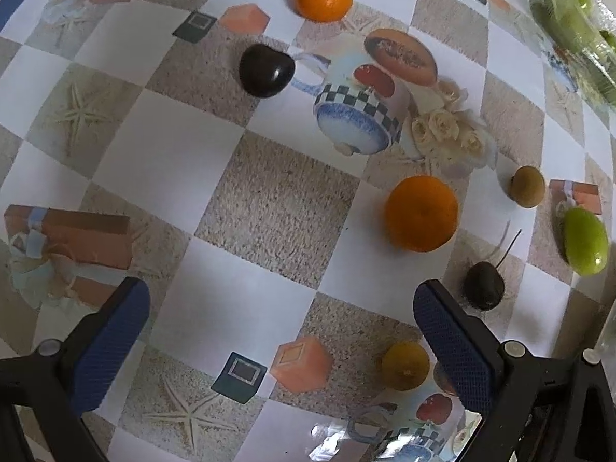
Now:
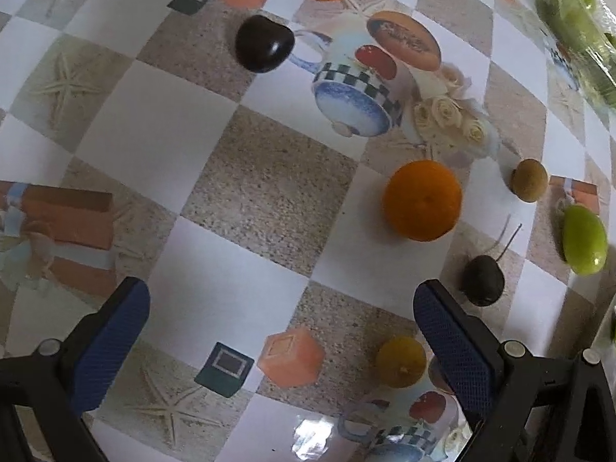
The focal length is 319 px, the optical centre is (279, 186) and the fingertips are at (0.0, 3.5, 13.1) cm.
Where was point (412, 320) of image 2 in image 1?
[415, 325]
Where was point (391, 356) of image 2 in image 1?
[395, 360]
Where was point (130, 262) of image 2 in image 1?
[148, 280]
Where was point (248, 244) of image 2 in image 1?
[258, 260]
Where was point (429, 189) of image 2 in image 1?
[425, 203]
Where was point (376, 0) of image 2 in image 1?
[372, 18]
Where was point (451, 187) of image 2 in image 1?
[447, 200]
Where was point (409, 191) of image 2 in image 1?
[408, 205]
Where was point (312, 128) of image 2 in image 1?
[315, 149]
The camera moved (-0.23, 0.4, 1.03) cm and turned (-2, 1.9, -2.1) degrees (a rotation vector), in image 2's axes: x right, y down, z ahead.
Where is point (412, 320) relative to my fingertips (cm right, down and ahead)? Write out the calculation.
Same point in image 1: (415, 325)
Lens distortion: too large to triangulate
Estimated depth ≈ 14.4 cm
Right of the camera ≈ 6.9 cm
Down from the camera ≈ 6.9 cm
From the fingertips = (right, down, depth) − fingertips = (6.9, 6.9, 14.4) − (0.0, 3.5, 13.1) = (6.9, 3.4, 1.3) cm
Between the fingers? no
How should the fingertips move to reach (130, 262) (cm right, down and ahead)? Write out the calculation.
Same point in image 1: (148, 280)
Lens distortion: too large to triangulate
Estimated depth ≈ 13.4 cm
Right of the camera ≈ -6.9 cm
Down from the camera ≈ 3.5 cm
From the fingertips = (right, down, depth) − fingertips = (-6.9, 3.5, 13.4) − (0.0, 3.5, 13.1) = (-6.9, 0.0, 0.3) cm
Between the fingers? no
